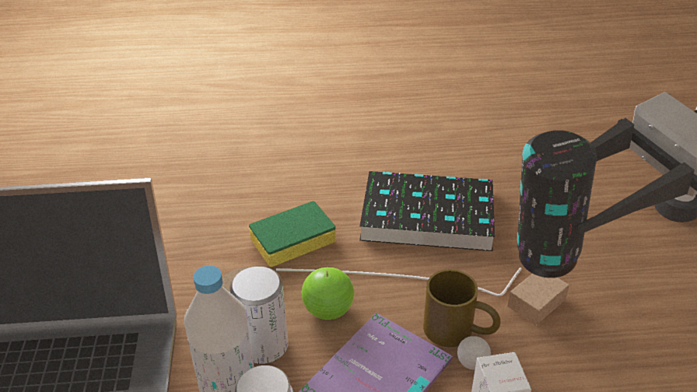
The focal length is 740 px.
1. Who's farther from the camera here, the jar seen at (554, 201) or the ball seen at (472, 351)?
the ball
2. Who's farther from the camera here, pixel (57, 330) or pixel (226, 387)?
pixel (57, 330)
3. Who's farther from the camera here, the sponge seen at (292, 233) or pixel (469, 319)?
the sponge seen at (292, 233)
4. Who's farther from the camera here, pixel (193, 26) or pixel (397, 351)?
pixel (193, 26)
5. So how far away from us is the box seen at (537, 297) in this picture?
approx. 101.8 cm
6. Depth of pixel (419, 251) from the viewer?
approx. 113.6 cm
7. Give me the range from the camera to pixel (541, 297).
approx. 101.8 cm
